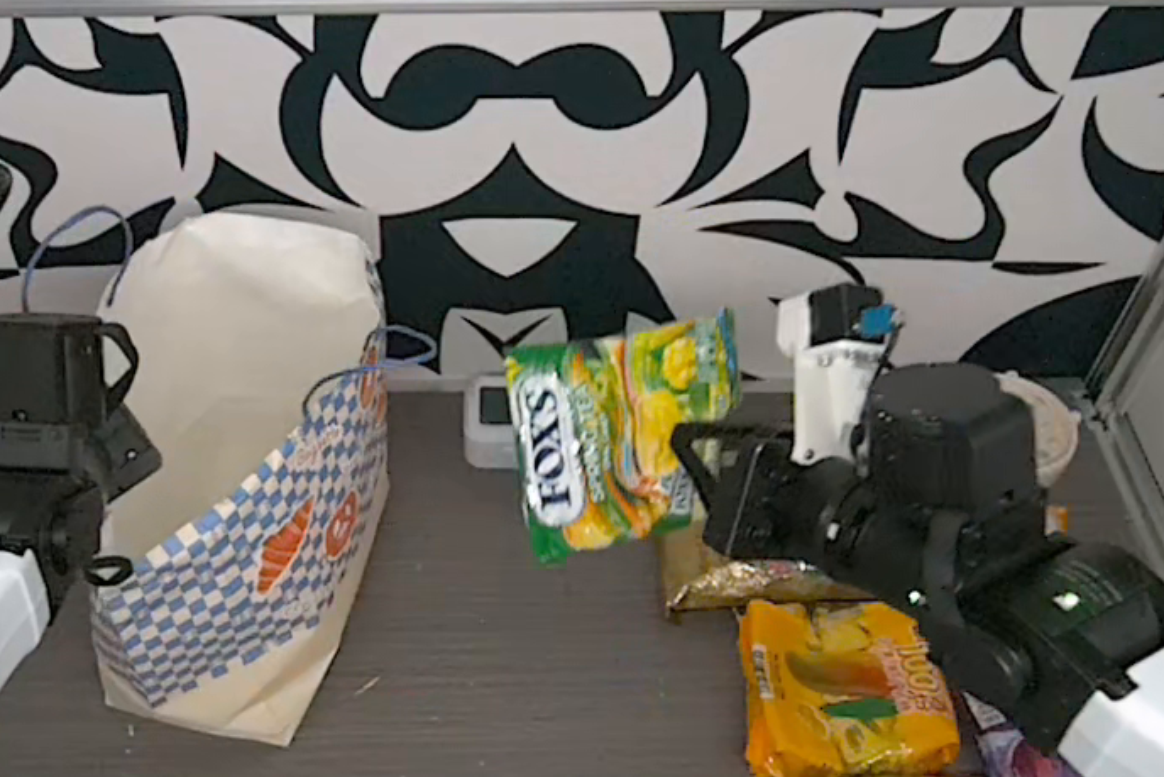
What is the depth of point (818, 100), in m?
1.05
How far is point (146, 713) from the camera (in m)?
0.93
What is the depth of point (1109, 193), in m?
1.12
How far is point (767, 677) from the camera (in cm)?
96.2
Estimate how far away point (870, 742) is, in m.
0.93
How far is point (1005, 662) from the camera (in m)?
0.53
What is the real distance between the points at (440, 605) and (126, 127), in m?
0.47
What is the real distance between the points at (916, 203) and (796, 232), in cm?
10.7
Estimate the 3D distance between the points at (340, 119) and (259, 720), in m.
0.49
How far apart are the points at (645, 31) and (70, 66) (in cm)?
45.9
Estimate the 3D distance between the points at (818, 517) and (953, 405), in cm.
10.9
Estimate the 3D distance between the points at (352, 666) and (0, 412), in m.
0.43
